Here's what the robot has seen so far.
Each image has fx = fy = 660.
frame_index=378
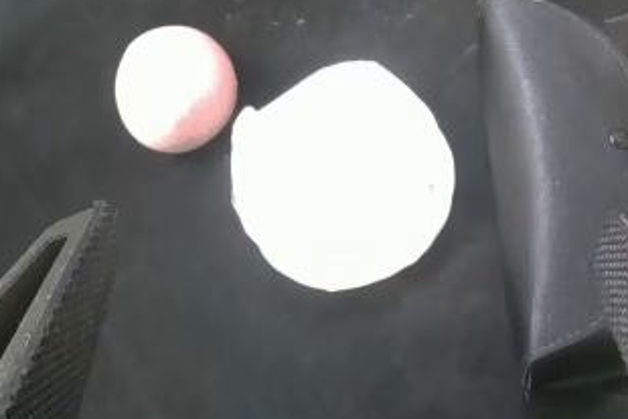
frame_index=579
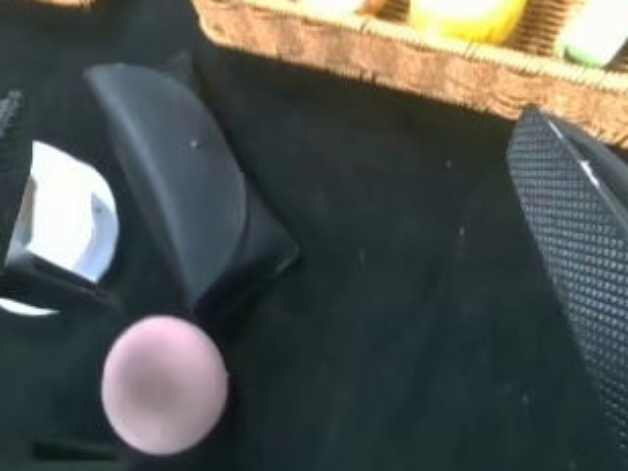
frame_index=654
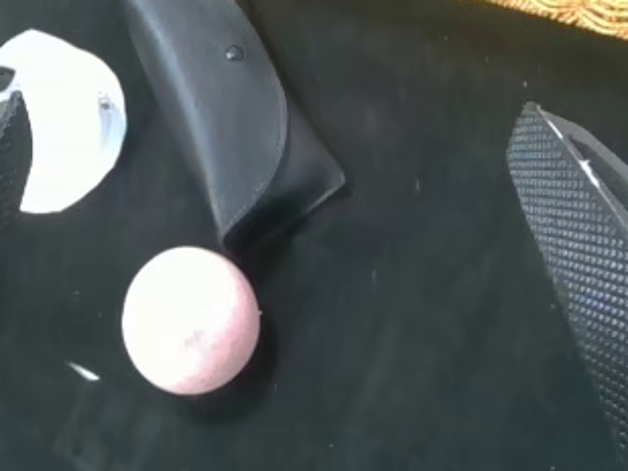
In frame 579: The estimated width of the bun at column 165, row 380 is 0.066 m.
